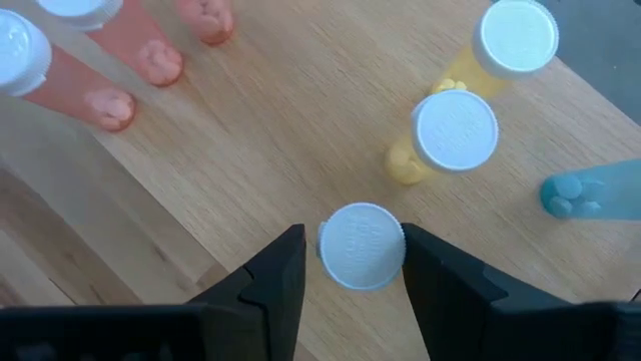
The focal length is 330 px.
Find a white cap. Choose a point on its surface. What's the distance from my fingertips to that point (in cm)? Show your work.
Where the fingertips would meet: at (358, 236), depth ≈ 10.9 cm
White cap: at (362, 239), depth ≈ 9.5 cm
Forward = object depth - fingertip depth = 9.5 - 10.9 = -1.4 cm
Right of the fingertips ≈ 0.0 cm
Down from the fingertips ≈ -0.1 cm
Total distance = sqrt(forward^2 + right^2 + down^2) = sqrt((-1.4)^2 + 0.0^2 + (-0.1)^2) = 1.4 cm
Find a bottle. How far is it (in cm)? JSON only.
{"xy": [45, 76], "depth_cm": 10.8}
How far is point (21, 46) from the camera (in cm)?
10.4
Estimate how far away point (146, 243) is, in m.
0.298
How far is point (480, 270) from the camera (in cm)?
7.2
